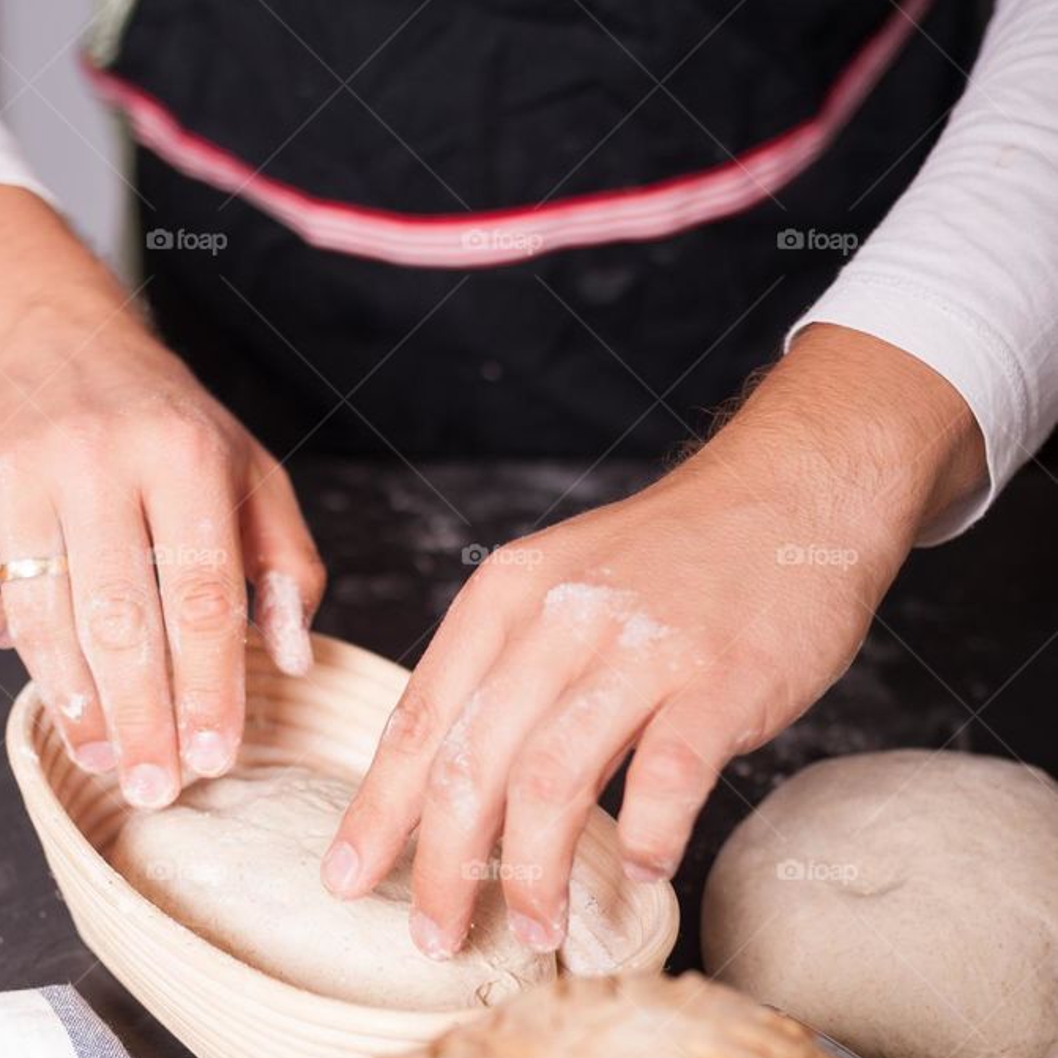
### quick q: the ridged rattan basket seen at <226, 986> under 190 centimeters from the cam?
Yes.

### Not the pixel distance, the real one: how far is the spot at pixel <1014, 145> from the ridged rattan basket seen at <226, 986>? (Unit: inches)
They're about 15 inches apart.

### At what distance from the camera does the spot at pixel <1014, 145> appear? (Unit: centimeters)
91 centimeters.

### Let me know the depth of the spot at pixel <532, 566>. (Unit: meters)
Maybe 0.82 meters.

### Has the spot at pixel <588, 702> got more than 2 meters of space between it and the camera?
No.

